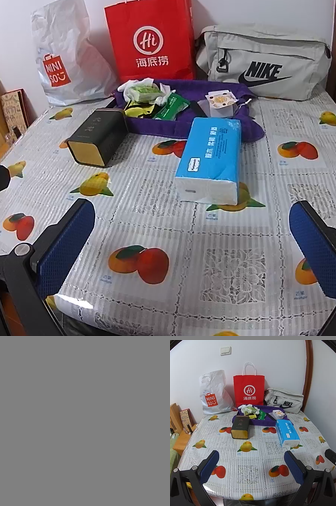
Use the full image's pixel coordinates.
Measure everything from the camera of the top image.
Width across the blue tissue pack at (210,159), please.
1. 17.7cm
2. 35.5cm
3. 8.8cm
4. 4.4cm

3

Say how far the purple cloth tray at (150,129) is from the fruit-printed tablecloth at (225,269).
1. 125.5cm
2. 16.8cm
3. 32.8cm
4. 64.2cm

3

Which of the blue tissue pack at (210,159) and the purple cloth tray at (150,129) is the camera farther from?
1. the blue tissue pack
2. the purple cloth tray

2

